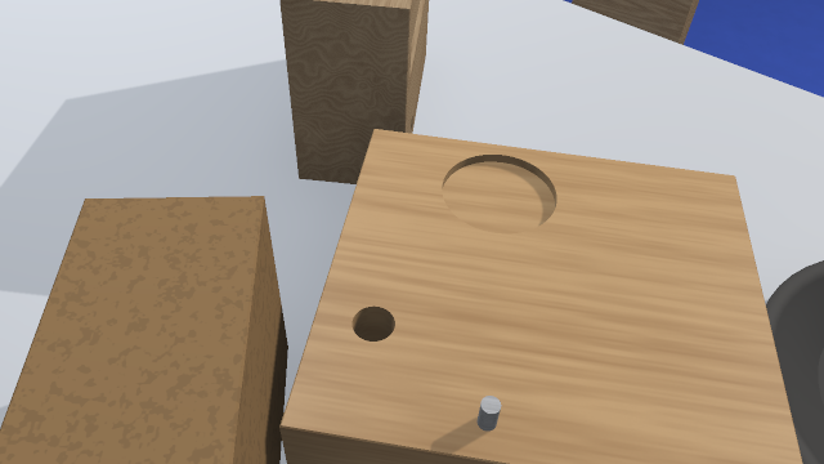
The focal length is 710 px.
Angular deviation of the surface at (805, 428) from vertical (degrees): 67
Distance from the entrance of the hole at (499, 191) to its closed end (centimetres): 0.5
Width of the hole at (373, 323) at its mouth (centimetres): 1.6
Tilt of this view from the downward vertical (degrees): 43
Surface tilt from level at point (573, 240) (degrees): 0
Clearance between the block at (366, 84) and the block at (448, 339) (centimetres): 0.9
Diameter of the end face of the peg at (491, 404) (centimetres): 0.7
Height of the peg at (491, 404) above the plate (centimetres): 1.2
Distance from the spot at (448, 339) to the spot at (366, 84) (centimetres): 14.1
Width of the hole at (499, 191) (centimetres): 5.3
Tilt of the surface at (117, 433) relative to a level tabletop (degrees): 0
